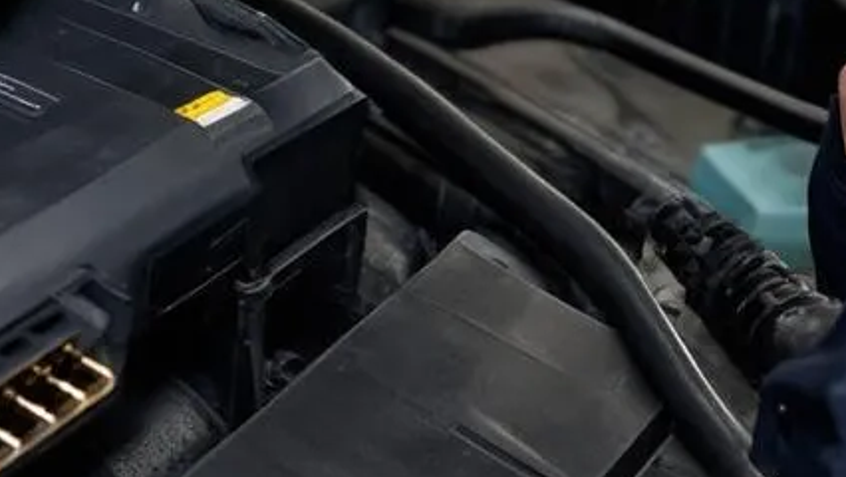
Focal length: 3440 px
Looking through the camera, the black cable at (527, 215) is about 98.1 centimeters away.
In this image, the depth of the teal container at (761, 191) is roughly 110.9 centimeters.
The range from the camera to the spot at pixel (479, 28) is 115.5 centimeters.
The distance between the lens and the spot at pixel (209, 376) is 93.9 centimeters.
